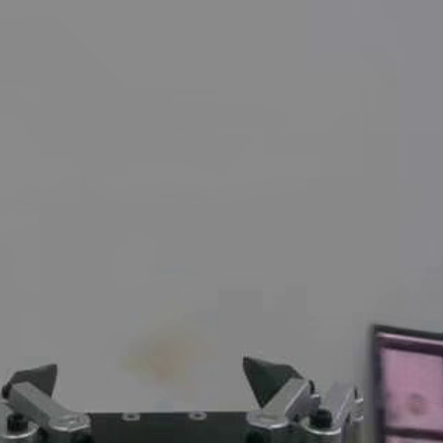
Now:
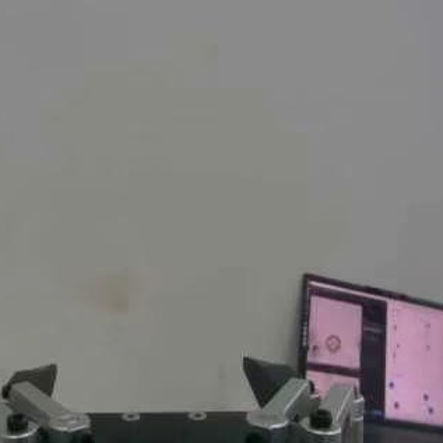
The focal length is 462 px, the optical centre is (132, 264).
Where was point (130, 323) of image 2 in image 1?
[183, 395]
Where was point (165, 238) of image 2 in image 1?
[214, 298]
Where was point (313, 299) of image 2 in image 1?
[386, 354]
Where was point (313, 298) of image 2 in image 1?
[386, 352]
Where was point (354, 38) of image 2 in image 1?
[397, 68]
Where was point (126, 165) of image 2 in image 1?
[166, 224]
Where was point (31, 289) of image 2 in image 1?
[74, 365]
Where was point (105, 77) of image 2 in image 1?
[137, 136]
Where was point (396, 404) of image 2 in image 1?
out of view
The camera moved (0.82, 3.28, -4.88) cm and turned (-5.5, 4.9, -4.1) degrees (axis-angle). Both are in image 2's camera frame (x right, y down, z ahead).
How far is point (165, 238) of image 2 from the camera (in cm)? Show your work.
Same point in image 1: (214, 298)
Lens distortion: small
With the camera's turn undone = (214, 298) rotated by (5.5, -4.9, 4.1) degrees = (173, 258)
Disparity in y = 258 - 238 = 20 px
Pixels from centre = 258 - 264 = -6 px
Depth = (focal length · move down - pixels from centre · move ahead) / disparity = (462 · 3.28 - (-6) · (-4.88)) / 20 = (1515.36 - 29.28) / 20 = 1486.08 / 20 = 74.3 cm
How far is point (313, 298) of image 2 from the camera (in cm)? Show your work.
Same point in image 1: (386, 352)
Lens distortion: small
With the camera's turn undone = (386, 352) rotated by (5.5, -4.9, 4.1) degrees = (329, 320)
Disparity in y = 320 - 298 = 22 px
Pixels from centre = 320 - 264 = 56 px
Depth = (focal length · move down - pixels from centre · move ahead) / disparity = (462 · 3.28 - 56 · (-4.88)) / 22 = (1515.36 - (-273.28)) / 22 = 1788.64 / 22 = 81.3 cm
